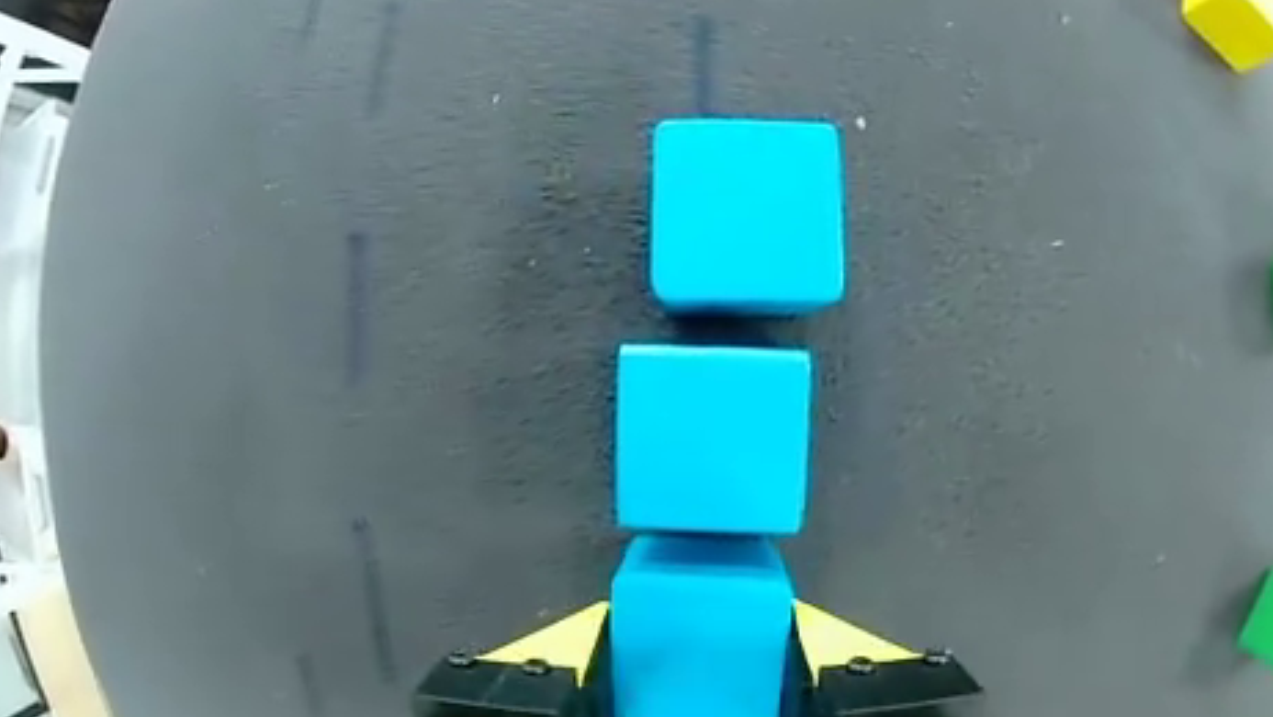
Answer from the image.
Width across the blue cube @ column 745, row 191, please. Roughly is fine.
approximately 3 centimetres
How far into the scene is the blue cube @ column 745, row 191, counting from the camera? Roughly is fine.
approximately 9 centimetres
